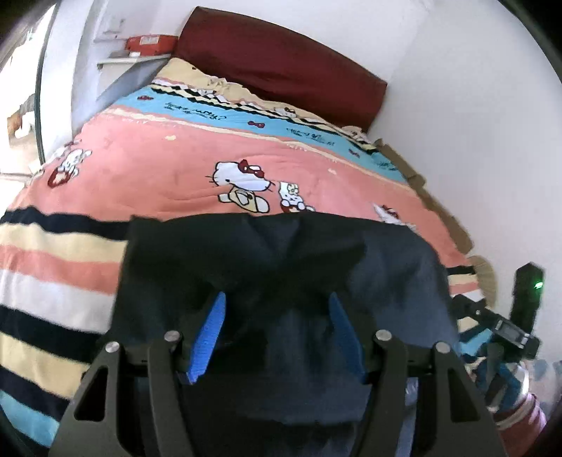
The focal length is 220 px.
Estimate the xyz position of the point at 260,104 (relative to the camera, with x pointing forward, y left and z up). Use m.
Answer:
(1.011, 0.096, 0.716)

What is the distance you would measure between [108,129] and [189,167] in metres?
0.33

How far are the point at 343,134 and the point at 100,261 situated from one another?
1300 mm

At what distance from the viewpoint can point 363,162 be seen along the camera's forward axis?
1017 millimetres

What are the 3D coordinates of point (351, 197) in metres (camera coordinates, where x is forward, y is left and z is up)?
(0.660, -0.236, 0.127)

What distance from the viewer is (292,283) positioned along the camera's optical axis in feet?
0.48

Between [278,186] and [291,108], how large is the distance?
0.90 meters

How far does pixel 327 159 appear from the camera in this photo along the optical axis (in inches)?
31.69

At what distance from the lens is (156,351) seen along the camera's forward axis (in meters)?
0.06

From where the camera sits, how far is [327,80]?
1105mm

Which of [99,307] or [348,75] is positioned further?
[348,75]

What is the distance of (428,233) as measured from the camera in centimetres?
74.3

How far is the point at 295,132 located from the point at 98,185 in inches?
32.53

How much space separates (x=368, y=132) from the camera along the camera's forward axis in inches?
57.07

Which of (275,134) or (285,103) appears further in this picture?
(285,103)

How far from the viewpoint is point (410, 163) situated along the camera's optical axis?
1.08 metres

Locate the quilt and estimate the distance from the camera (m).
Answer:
(169, 165), 0.395 m
